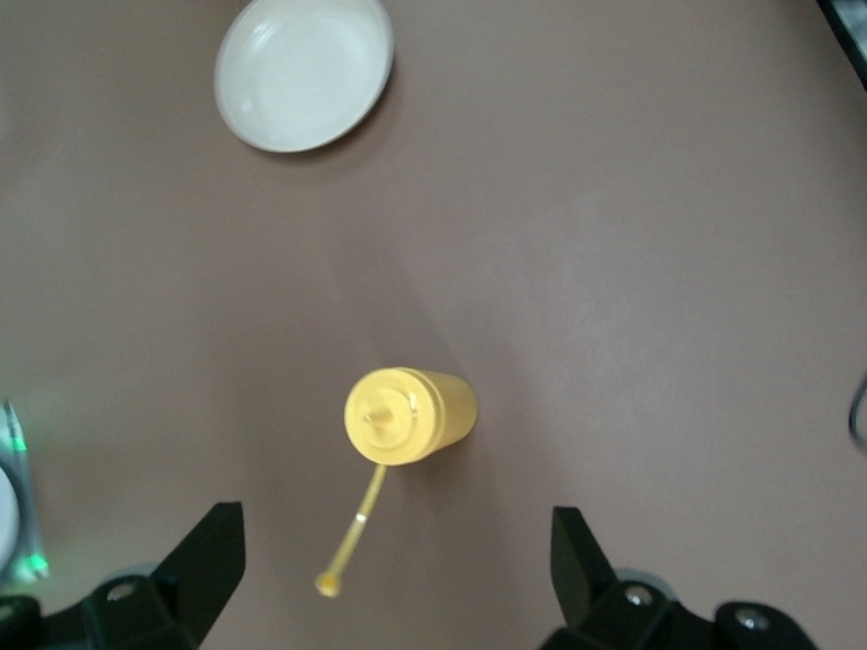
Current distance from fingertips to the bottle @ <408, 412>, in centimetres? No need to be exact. 16
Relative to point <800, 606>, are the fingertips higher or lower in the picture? higher
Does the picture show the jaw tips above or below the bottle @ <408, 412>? below
